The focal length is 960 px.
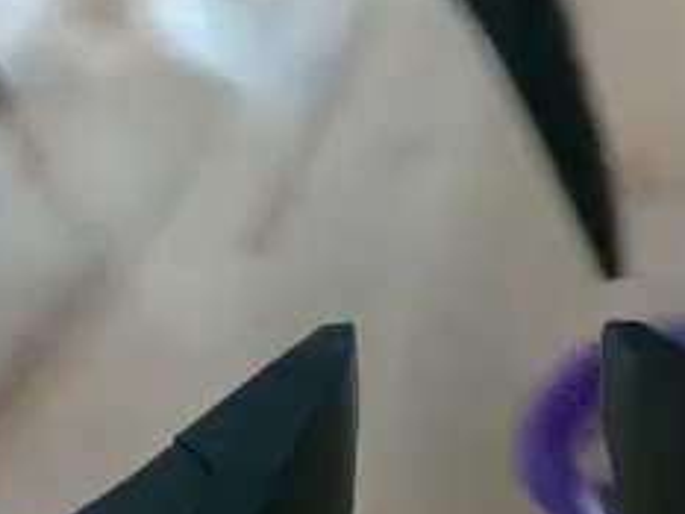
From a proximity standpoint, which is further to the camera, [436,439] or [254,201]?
[254,201]

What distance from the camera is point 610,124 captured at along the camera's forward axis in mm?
253

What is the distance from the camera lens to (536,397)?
0.642ft

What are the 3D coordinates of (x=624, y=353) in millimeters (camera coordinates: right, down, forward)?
(29, 10, 97)

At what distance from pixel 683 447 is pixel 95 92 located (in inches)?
12.96

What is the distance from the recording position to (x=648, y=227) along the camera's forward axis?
0.221 meters

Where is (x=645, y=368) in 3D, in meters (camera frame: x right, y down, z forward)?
(0.029, 0.011, 0.092)

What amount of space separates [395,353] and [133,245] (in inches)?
4.08

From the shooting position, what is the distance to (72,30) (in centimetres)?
43.1

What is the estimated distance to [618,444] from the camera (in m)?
0.098

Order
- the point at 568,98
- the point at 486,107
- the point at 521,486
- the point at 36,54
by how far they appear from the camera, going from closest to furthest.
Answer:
the point at 568,98 < the point at 521,486 < the point at 486,107 < the point at 36,54

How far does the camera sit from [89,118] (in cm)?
35.9

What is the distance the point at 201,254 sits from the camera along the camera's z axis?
10.70 inches

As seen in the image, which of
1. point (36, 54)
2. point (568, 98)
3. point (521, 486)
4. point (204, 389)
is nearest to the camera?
point (568, 98)

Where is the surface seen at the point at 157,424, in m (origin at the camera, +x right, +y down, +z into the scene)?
(-0.043, 0.039, 0.228)

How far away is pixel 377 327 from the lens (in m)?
0.228

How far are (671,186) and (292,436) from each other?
17.6 cm

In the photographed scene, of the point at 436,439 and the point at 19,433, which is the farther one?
the point at 19,433

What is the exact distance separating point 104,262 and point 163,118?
75 mm

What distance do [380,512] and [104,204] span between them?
0.530 feet

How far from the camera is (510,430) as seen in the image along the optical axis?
19.3 cm

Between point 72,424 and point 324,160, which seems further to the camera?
point 324,160

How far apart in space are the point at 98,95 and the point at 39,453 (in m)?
0.178
